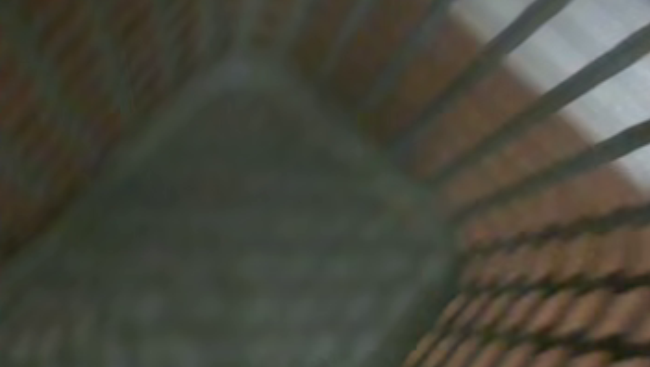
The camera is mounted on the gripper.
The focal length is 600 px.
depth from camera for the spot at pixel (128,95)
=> 35.1cm from the camera.
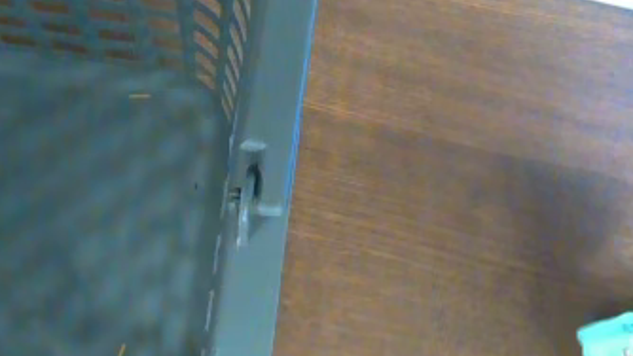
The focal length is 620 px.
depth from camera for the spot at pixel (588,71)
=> 51.4cm from the camera.
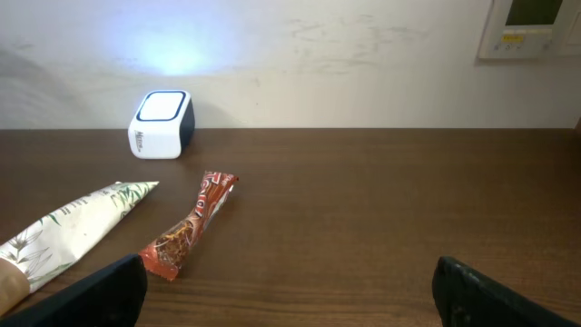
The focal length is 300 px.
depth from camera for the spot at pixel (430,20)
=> 53.1cm from the camera.
